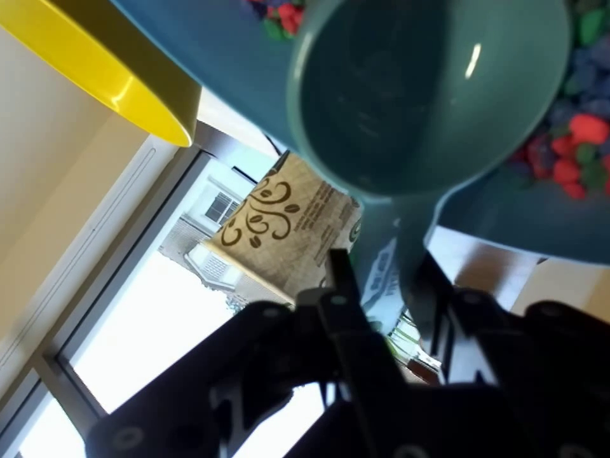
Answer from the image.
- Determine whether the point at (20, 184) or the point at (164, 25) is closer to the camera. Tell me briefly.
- The point at (164, 25) is nearer the lens.
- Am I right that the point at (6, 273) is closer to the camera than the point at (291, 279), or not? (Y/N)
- N
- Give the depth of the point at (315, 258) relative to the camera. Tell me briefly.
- Around 0.27 m.
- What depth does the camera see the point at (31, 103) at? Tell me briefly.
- Estimated at 1.46 m.
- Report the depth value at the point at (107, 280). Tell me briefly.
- I'd say 1.57 m.
